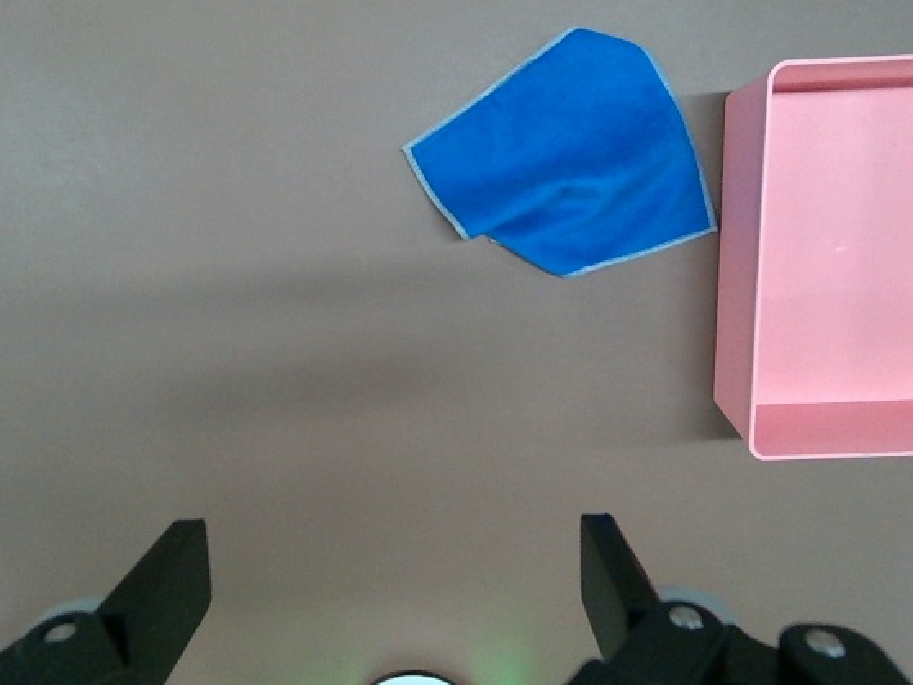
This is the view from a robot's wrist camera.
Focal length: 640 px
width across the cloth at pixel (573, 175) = 228 mm
